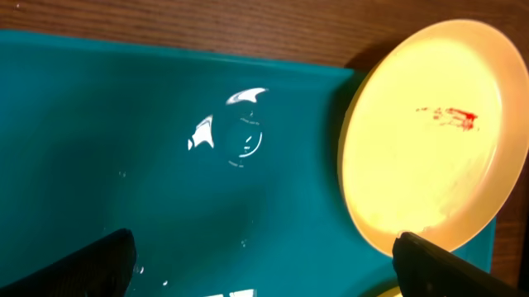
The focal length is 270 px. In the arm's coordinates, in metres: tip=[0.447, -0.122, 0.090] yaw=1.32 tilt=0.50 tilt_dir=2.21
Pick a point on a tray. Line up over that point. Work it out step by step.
Tray: pixel (180, 157)
Where the gripper would land: (219, 188)
Gap right in the image ≈ -0.025 m
Gap up in the image ≈ 0.021 m
Image right, in the arm's axes = (cos(yaw), sin(yaw)) = (cos(1.32), sin(1.32)) = (0.248, 0.969)
Image up, in the arm's axes = (-sin(yaw), cos(yaw)) = (-0.969, 0.248)
Move = gap right × image right + gap up × image up = -0.025 × (0.248, 0.969) + 0.021 × (-0.969, 0.248) = (-0.027, -0.019) m
New position = tip + move = (0.447, -0.122) + (-0.027, -0.019) = (0.420, -0.141) m
Distance to move = √((-0.027)² + (-0.019)²) = 0.033 m
Lined up before moving (within 0.02 m)? 0.033 ≥ 0.02, so no
